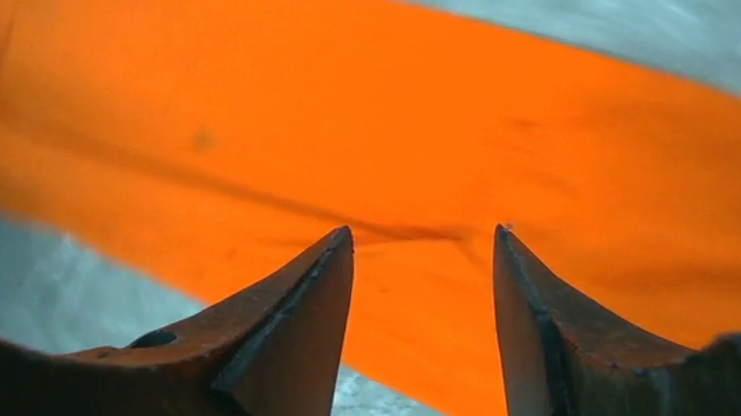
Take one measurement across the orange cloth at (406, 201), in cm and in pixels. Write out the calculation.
Physical size ≈ 20.1 cm
Edges: (363, 372), (455, 16)
Size in pixels = sqrt((455 - 363)^2 + (372 - 16)^2) = 368 px
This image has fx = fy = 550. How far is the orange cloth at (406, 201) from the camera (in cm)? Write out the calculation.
Distance from the camera = focal length * physical size / size in pixels = 550 * 20.1 / 368 = 30.0 cm
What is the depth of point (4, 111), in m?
0.363
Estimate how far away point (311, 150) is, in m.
0.302
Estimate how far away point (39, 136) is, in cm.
35.7
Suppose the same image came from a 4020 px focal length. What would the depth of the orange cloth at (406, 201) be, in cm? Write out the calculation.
Distance from the camera = focal length * physical size / size in pixels = 4020 * 20.1 / 368 = 219.6 cm
